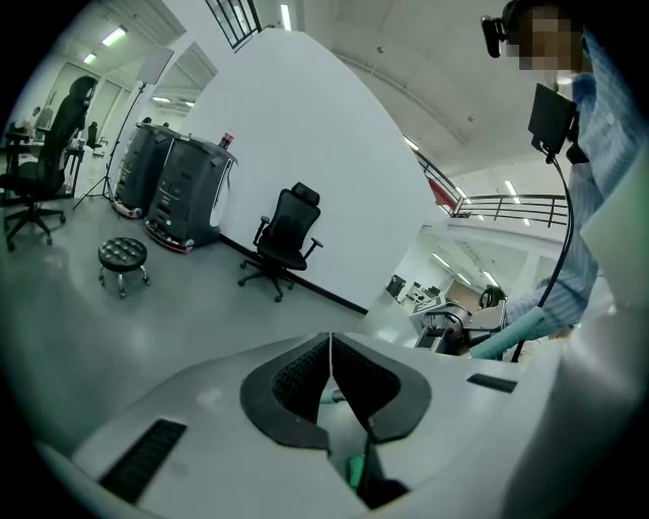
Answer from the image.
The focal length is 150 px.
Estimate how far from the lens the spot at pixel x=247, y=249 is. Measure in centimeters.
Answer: I'd estimate 190.0 cm.
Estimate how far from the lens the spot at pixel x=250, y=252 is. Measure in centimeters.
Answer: I'd estimate 192.2 cm.
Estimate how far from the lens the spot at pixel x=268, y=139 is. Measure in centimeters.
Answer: I'd estimate 151.2 cm.
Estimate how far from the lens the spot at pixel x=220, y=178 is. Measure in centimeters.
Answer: I'd estimate 128.8 cm.
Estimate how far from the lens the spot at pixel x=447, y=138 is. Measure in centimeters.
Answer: I'd estimate 378.4 cm.
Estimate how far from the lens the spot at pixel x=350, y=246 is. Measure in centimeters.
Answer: I'd estimate 201.9 cm.
